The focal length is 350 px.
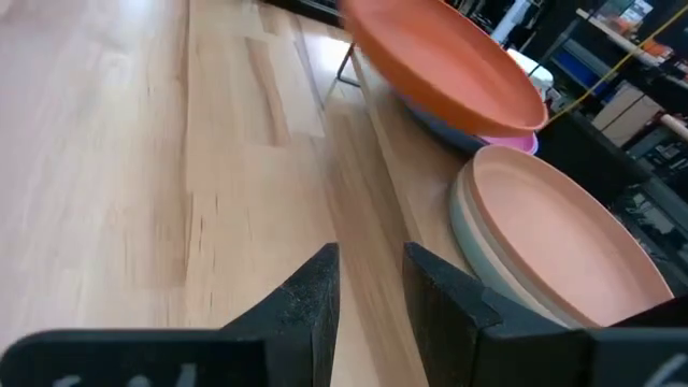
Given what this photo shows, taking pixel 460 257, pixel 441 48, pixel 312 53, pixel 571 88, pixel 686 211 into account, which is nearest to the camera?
pixel 460 257

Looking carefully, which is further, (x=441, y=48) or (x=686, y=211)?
(x=686, y=211)

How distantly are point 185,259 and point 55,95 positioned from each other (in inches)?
6.47

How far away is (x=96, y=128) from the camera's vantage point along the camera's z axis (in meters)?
0.25

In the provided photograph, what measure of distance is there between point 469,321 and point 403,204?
0.723 feet

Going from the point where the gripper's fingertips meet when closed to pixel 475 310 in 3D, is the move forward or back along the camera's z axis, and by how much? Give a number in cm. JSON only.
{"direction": "back", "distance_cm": 4.5}

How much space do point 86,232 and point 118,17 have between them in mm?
261

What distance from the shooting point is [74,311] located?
173 mm

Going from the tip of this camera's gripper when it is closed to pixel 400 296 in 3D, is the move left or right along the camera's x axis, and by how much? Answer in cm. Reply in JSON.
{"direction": "right", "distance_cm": 3.4}

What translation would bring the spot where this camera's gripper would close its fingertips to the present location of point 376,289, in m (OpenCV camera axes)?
(0.015, 0.052, 0.155)

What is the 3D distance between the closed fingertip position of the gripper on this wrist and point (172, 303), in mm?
143

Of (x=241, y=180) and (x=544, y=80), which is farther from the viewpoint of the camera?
(x=544, y=80)

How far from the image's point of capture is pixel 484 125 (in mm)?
278

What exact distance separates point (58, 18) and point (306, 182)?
10.45 inches

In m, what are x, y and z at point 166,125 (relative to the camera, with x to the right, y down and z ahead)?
(-0.143, -0.057, 0.281)

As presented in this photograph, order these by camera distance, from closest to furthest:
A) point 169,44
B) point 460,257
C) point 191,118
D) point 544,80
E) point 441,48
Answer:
point 460,257, point 191,118, point 169,44, point 441,48, point 544,80

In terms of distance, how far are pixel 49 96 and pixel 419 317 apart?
30.2cm

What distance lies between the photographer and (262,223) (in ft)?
0.85

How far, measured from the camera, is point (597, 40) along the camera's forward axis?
336.3cm

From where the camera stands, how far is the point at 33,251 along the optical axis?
18.3 cm

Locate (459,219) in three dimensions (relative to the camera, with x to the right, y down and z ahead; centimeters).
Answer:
(8.7, 1.8, 25.9)

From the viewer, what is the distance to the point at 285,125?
349mm

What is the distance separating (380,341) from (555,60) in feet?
14.22

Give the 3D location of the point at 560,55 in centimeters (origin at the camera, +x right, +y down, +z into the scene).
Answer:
(227.0, -146.6, 360.7)

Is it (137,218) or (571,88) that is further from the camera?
(571,88)

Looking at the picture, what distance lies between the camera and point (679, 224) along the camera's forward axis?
181.8 cm

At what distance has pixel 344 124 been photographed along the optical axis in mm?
400
